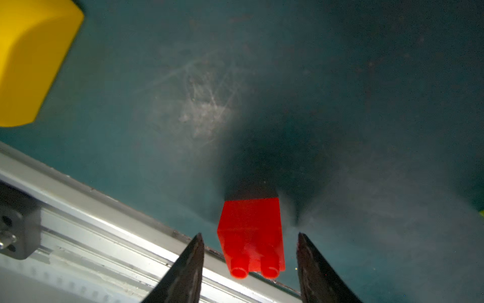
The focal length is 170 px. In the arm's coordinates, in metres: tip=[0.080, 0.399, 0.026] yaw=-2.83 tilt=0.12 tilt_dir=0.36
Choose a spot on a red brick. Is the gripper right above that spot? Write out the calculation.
Red brick: pixel (251, 223)
Spot straight below the gripper: (245, 246)
Gap right in the image ≈ 0.003 m
Gap up in the image ≈ 0.020 m
Image right, in the arm's axes = (cos(yaw), sin(yaw)) = (cos(-2.83), sin(-2.83)) = (-0.952, -0.307)
Image up, in the arm's axes = (-sin(yaw), cos(yaw)) = (0.307, -0.952)
Move = gap right × image right + gap up × image up = 0.003 × (-0.952, -0.307) + 0.020 × (0.307, -0.952) = (0.003, -0.020) m
Goal = tip + move = (0.080, 0.399) + (0.003, -0.020) = (0.083, 0.379) m
Distance to move = √(0.003² + (-0.020)²) = 0.02022 m
Lined up (within 0.02 m)? 0.02022 ≥ 0.02, so no
